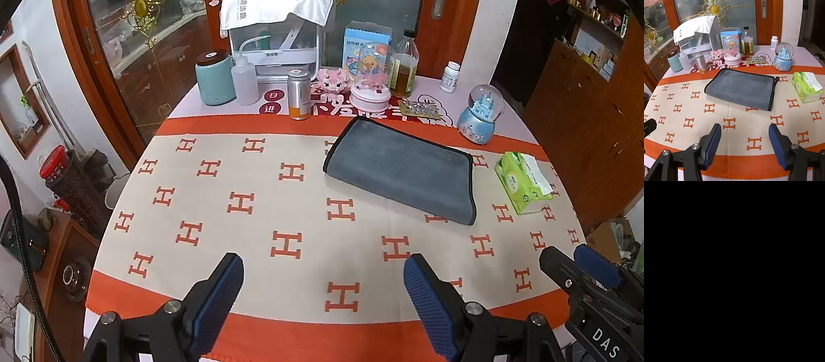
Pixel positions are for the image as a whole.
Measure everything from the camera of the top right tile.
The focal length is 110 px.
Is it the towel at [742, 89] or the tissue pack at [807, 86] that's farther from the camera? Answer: The more distant is the towel.
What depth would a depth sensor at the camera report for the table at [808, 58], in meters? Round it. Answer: Estimated at 0.61 m.
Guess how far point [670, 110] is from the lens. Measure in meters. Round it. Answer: 0.46 m or so.
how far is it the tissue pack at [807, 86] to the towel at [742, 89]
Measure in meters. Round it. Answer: Around 0.28 m.
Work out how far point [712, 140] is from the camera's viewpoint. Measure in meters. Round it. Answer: About 0.09 m from the camera.
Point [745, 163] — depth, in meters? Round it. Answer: It's 0.27 m away.
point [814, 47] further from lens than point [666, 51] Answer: Yes.
